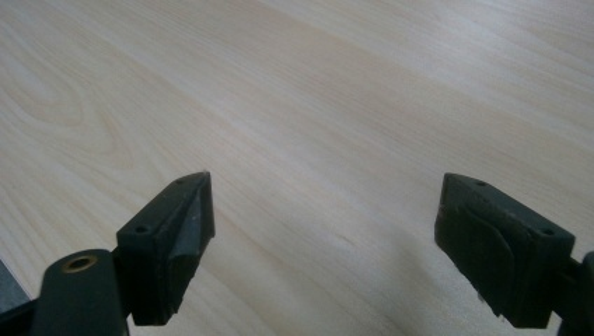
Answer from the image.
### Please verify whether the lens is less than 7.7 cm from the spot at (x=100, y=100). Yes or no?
no

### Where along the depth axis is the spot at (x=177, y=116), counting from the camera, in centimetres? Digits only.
16.0

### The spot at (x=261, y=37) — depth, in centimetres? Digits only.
18.1

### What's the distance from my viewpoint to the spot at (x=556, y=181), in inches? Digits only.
5.1

